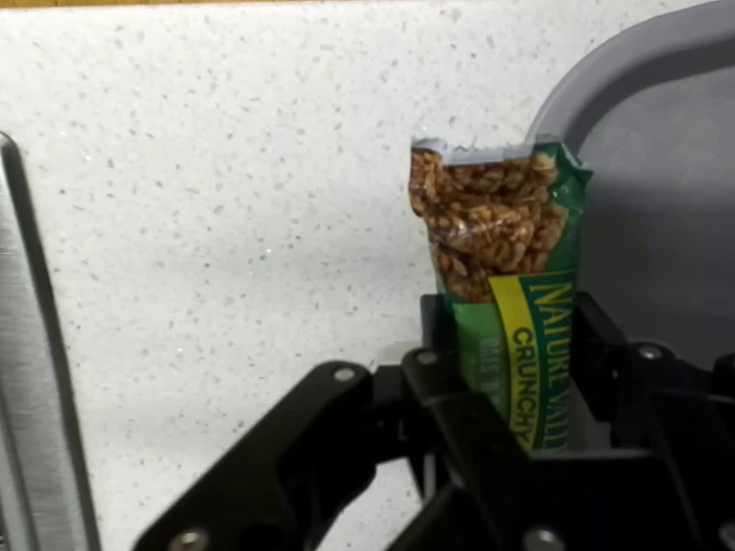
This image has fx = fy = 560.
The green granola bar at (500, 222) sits 14.3 centimeters from the camera.
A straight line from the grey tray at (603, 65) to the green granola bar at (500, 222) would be 6.9 centimeters long.
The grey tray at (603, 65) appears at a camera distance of 16.8 centimeters.
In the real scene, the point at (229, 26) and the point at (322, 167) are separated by 5.9 centimeters, point to point.
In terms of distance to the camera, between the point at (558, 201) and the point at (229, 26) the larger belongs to the point at (229, 26).
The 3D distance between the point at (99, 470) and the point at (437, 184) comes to 21.3 centimeters.
